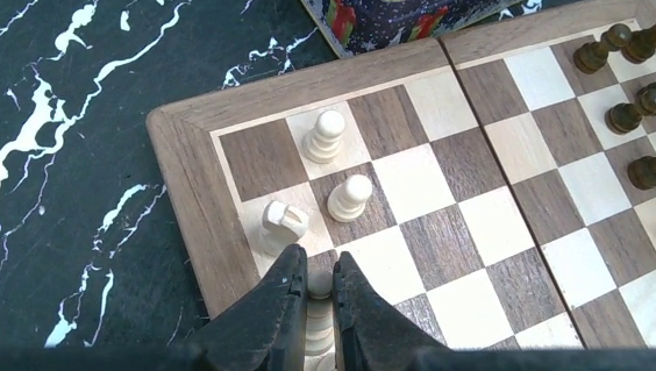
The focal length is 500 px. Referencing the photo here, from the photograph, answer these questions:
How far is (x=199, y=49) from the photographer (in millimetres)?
253

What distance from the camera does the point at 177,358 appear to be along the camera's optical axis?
0.03 metres

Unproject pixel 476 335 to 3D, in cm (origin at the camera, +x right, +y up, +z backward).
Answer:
(6.2, -6.3, -20.8)

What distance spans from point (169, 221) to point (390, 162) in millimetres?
102

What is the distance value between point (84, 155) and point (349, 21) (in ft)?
0.45

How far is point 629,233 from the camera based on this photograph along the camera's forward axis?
0.24 metres

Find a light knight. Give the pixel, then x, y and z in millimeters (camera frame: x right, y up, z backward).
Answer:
(283, 222), at (-15, -13, -169)

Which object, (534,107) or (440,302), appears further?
(534,107)

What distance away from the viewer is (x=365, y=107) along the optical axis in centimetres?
23.1

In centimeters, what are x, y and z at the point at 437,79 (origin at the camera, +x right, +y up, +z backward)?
(5.3, 5.1, -24.3)

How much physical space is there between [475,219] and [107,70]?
0.19 m

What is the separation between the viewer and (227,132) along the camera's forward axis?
0.22m

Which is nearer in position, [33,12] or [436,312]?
[436,312]

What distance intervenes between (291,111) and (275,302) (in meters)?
0.14

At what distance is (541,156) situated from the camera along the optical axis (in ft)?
0.79

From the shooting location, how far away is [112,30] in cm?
24.8

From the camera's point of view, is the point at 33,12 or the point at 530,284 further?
the point at 33,12

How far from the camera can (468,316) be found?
0.689 feet
